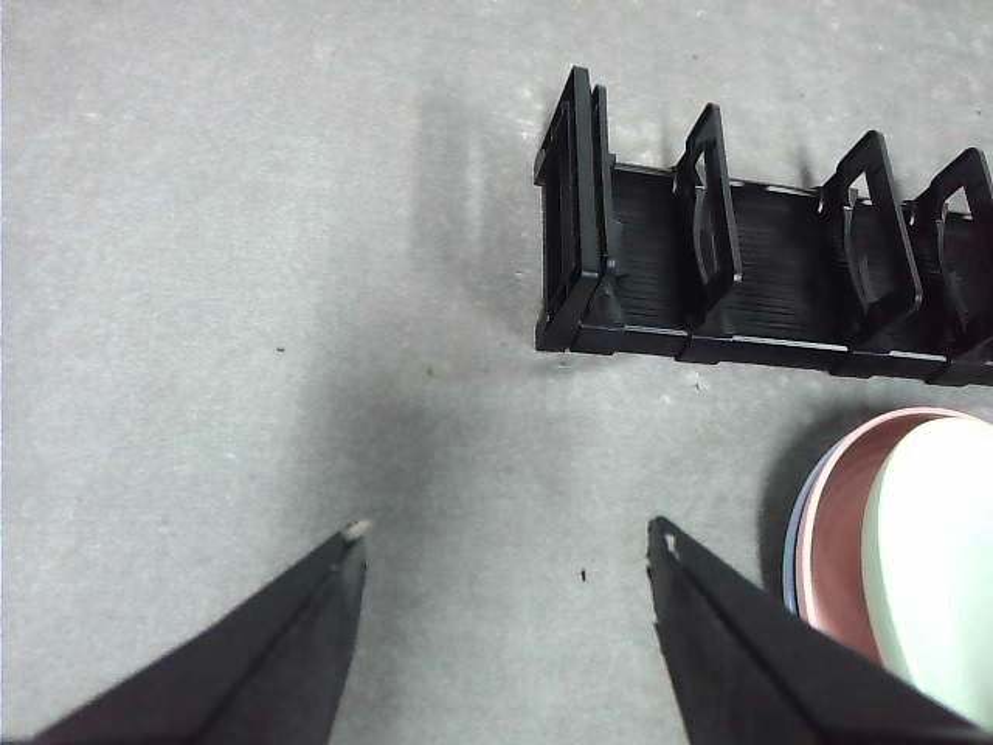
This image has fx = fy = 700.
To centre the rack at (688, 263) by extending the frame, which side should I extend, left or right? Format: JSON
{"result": "right"}

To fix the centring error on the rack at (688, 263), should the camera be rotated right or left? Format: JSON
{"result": "right"}

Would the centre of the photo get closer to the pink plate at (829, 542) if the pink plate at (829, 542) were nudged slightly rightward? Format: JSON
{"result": "no"}

